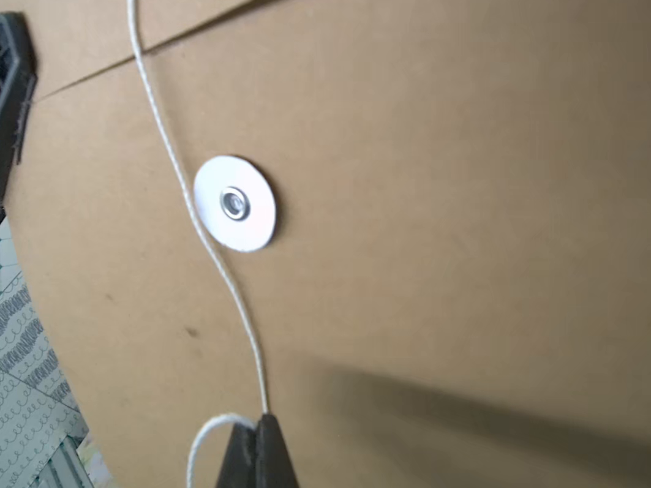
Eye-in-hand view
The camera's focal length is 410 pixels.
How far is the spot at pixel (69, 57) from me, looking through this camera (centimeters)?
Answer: Maybe 9.8 centimeters.
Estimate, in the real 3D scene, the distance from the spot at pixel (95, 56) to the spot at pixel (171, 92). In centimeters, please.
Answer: Straight line: 2.7 centimeters.
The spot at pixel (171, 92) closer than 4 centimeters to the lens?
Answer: no
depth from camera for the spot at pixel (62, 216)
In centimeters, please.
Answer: Depth: 12.9 centimeters.
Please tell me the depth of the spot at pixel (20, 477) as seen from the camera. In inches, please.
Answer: That's 25.9 inches.
